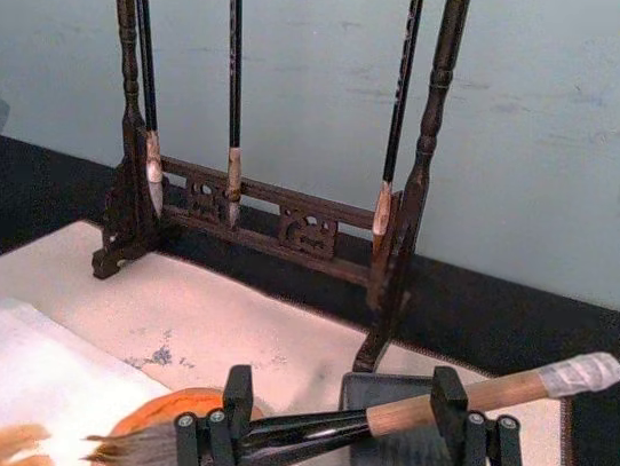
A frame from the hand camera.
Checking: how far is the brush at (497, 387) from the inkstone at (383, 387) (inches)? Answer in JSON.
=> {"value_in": 2.6}
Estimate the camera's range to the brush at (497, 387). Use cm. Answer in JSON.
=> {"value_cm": 19.9}
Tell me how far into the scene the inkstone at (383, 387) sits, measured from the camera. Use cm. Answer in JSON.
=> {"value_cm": 24.5}
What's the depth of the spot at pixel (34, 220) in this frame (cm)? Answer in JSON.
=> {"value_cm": 50.4}
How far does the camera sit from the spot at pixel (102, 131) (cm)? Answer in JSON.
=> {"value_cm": 64.9}
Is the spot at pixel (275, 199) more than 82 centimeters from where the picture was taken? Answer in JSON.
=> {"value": false}
